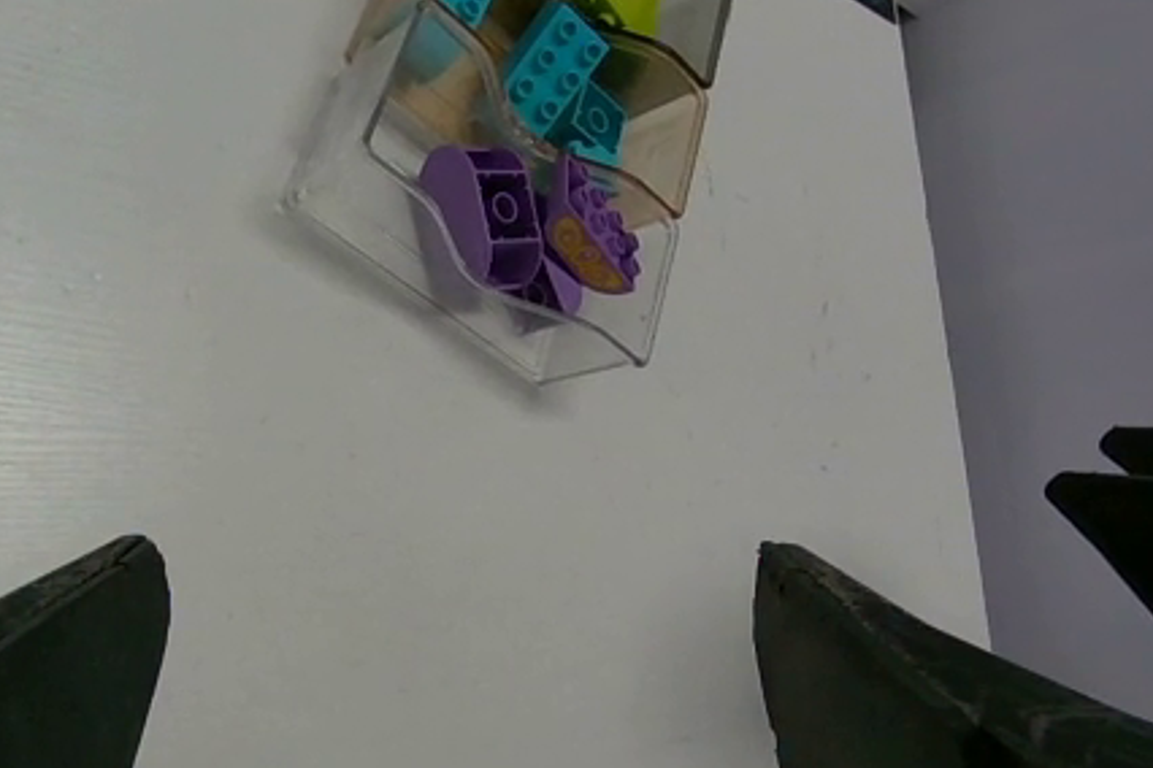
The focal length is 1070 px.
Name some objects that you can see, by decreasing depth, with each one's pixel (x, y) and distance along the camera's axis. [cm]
- blue toy block: [591, 128]; 52.5 cm
- blue toy block: [553, 60]; 48.4 cm
- purple toy block: [553, 288]; 47.7 cm
- purple toy block: [585, 233]; 46.0 cm
- purple toy block: [485, 201]; 44.8 cm

